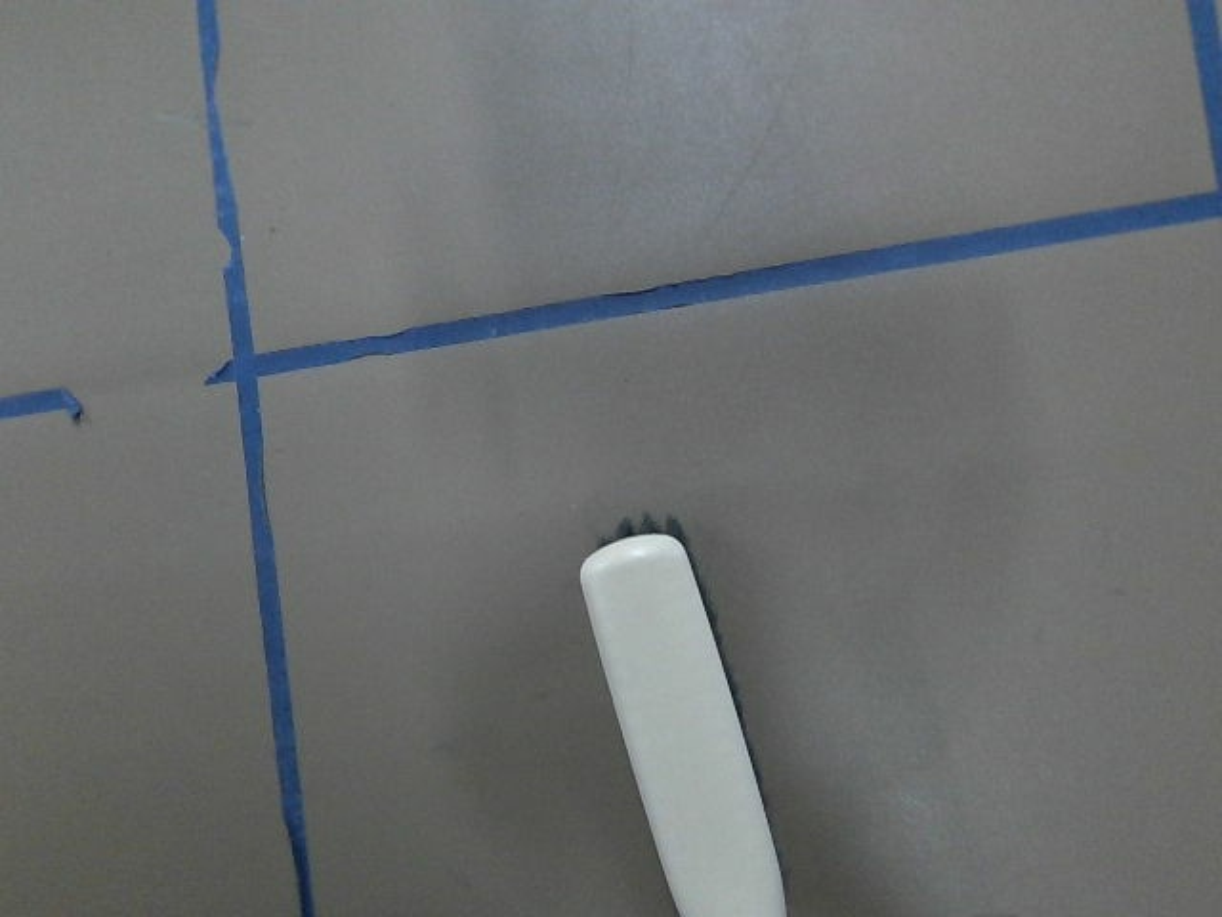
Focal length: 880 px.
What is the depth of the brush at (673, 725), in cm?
29.8
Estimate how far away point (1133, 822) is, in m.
0.329
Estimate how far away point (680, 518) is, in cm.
35.6
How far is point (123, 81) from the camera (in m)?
0.397
